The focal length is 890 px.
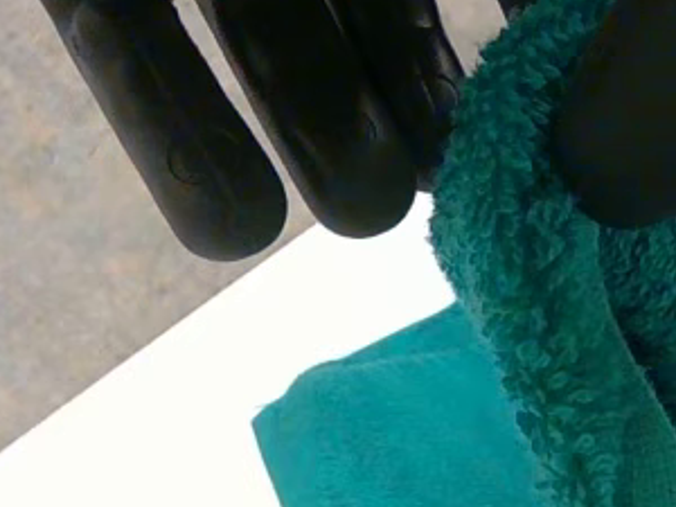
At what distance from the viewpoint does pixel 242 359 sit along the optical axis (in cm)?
59.0

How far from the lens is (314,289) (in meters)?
0.623

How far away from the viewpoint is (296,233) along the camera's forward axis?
2.502ft

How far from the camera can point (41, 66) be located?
27.56 inches

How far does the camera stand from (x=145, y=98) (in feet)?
0.417

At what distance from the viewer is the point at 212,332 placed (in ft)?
2.231

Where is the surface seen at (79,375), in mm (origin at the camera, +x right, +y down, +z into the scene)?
(-206, 99, 753)

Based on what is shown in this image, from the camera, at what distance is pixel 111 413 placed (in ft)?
2.156

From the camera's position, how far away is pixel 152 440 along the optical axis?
1.858 feet

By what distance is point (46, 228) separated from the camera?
726 millimetres

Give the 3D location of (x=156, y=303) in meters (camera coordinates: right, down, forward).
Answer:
(-0.146, 0.041, 0.755)

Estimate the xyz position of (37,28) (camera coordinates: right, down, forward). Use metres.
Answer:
(-0.222, -0.169, 0.694)
